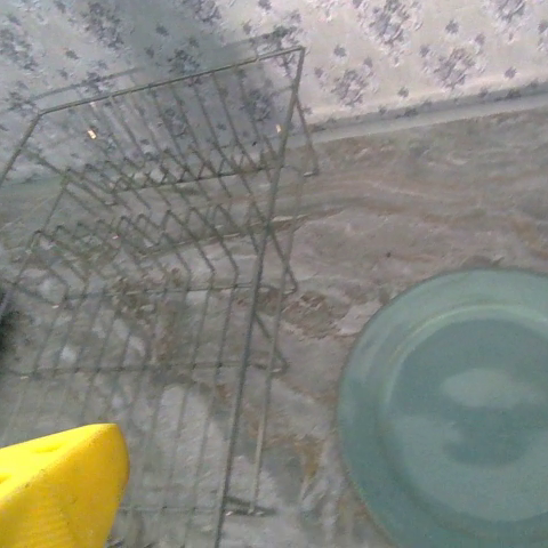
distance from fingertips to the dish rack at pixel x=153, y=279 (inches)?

17.4

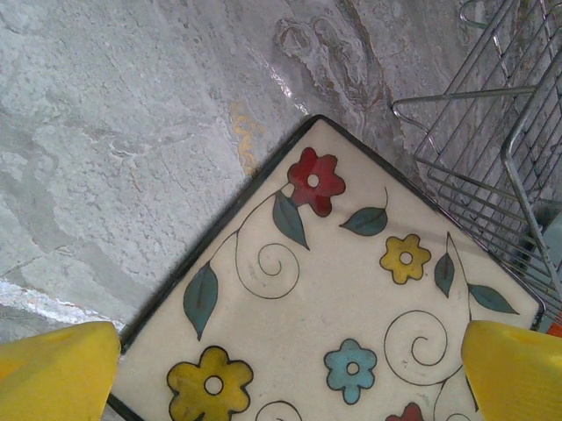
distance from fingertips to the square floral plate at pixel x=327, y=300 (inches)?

5.2

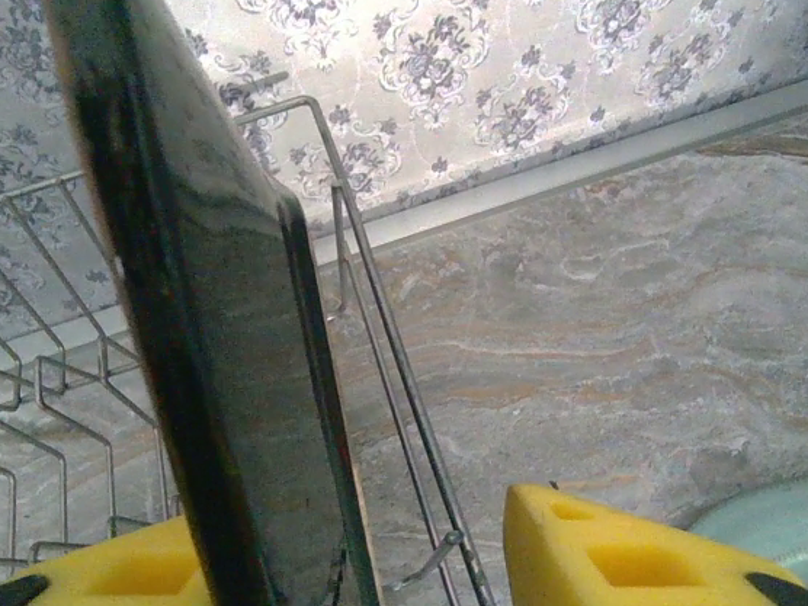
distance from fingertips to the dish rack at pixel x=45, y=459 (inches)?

11.9

